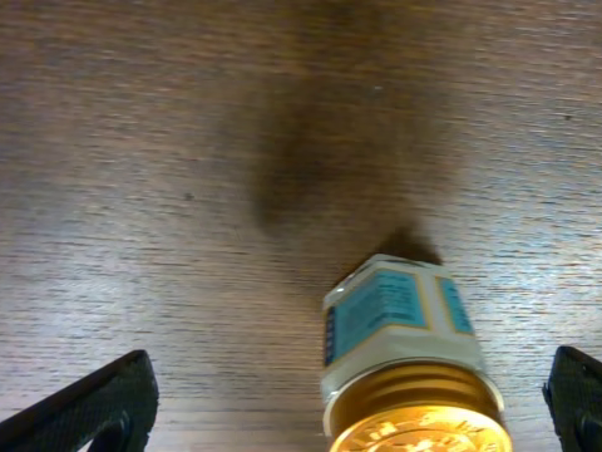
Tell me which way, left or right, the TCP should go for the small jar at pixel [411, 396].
Right
